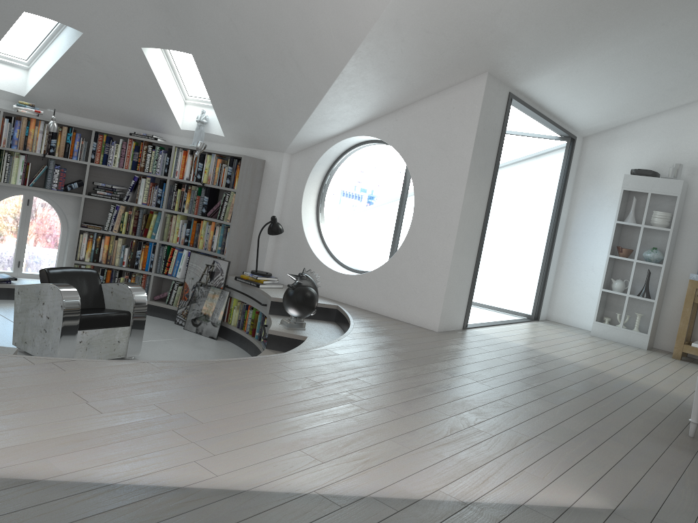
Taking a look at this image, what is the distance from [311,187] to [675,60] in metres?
3.92

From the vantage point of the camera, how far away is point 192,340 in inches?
254

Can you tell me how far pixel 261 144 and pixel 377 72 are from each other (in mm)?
2159

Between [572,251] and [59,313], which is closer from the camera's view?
[59,313]

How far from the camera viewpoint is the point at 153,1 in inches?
221

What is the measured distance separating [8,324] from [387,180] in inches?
1257

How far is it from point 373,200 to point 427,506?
34.9 m

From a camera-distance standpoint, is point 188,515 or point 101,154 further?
point 101,154

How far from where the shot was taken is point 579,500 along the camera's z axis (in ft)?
8.10

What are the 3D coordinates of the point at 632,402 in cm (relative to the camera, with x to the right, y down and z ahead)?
(204, 114, 433)

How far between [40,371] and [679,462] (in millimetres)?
3248

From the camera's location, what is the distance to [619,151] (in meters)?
7.66

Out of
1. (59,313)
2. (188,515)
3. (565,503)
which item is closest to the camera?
(188,515)

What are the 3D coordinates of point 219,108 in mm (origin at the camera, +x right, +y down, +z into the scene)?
(-1439, -1495, 6694)

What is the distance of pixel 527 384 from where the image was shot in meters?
4.28

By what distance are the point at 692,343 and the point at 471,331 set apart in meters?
2.62

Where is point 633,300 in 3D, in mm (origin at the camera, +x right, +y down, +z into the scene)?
(12710, 2560, 26985)

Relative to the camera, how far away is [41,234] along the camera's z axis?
31.0 meters

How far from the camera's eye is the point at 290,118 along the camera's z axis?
616 cm

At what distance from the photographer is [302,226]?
6.77 metres

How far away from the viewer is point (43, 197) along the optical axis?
23.5 feet

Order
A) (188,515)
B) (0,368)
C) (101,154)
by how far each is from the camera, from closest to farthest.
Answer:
(188,515)
(0,368)
(101,154)
